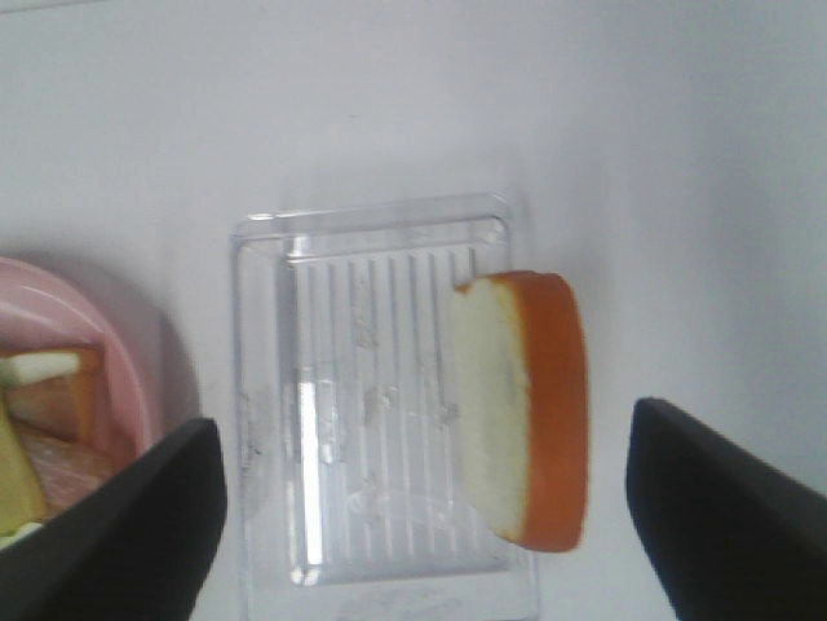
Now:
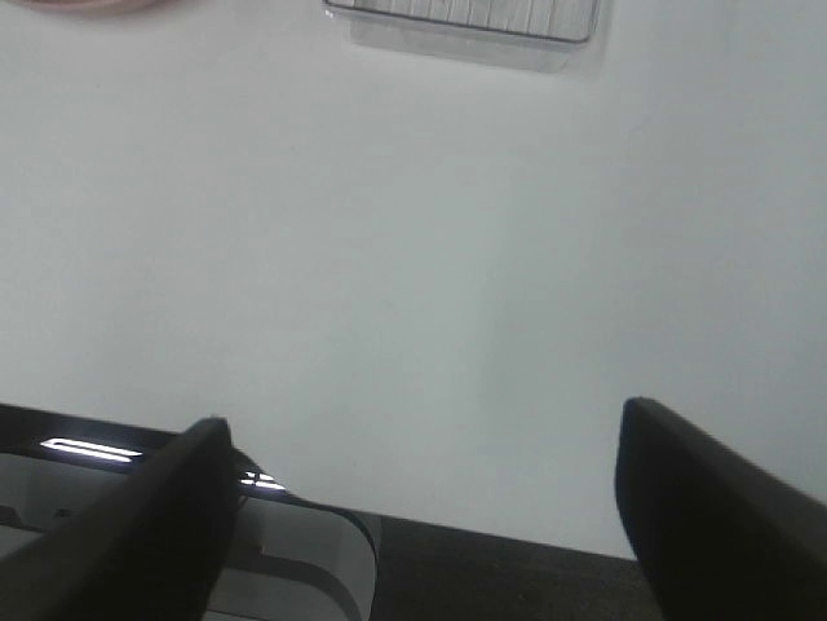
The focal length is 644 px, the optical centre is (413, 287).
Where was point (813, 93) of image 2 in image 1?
hidden
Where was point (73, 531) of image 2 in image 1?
on the gripper
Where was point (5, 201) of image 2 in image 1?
out of view
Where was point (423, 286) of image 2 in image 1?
out of view
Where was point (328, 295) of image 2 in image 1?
out of view
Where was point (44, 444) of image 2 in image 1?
out of view
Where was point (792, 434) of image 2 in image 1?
out of view
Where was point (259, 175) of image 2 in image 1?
out of view
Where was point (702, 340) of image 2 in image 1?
out of view
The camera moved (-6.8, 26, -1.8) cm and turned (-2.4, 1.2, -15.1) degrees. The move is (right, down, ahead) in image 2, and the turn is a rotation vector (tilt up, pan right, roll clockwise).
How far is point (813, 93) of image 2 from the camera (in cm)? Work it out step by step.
Match in image 1: hidden, so can't triangulate
Estimated depth ≈ 35.2 cm
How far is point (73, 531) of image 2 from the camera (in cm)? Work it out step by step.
Match in image 1: it moves with the camera, so can't triangulate
Estimated depth ≈ 8.1 cm
